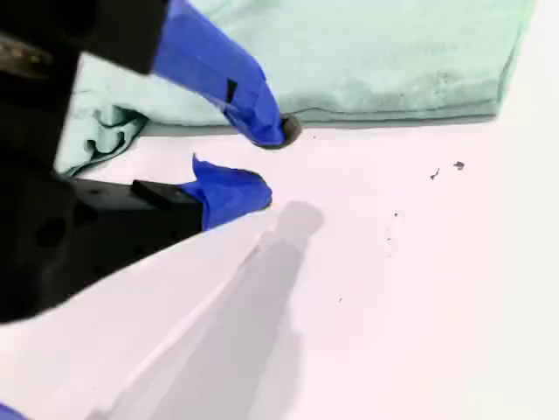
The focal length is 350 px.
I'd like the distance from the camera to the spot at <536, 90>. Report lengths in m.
Depth: 0.111 m.
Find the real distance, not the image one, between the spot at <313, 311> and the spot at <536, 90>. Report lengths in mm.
About 102 mm apart.
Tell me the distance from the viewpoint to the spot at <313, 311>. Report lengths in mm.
102 mm from the camera.
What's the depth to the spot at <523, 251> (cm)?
Looks like 8.6 cm.
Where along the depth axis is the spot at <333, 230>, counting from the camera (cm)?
Depth: 11.4 cm.
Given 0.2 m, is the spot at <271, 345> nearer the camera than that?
Yep.
